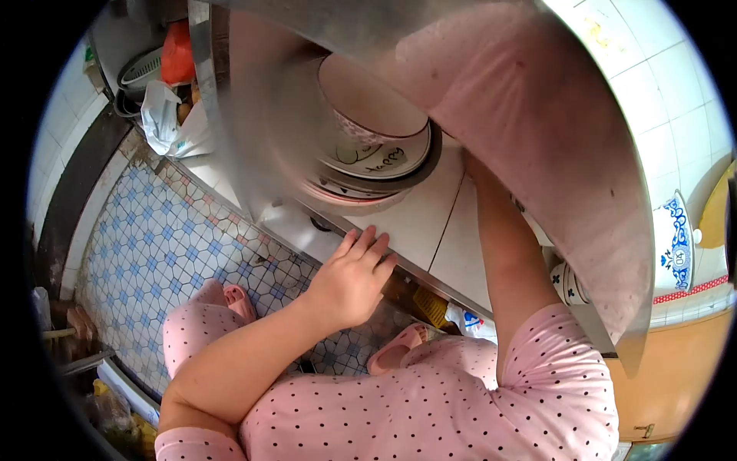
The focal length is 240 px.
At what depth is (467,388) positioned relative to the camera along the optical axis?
213mm

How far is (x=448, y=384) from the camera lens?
224 mm

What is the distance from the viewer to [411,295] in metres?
0.56

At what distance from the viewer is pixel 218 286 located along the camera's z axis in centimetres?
40.0

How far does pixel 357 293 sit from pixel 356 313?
0.94 inches

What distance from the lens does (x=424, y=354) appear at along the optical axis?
49.8cm

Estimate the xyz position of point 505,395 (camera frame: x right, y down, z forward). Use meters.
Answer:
(0.109, 0.150, 0.156)

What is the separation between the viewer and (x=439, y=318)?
1.939 ft

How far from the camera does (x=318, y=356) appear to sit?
66.0 centimetres

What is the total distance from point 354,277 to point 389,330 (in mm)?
598

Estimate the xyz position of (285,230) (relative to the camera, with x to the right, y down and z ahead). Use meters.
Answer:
(-0.269, -0.001, 0.604)

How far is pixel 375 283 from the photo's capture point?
29.2cm

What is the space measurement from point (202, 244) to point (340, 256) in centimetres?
58.7

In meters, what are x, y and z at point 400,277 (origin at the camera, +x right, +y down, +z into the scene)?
(0.036, 0.108, 0.538)

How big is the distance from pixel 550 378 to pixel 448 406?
0.341 ft

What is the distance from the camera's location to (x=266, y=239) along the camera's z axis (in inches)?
26.98
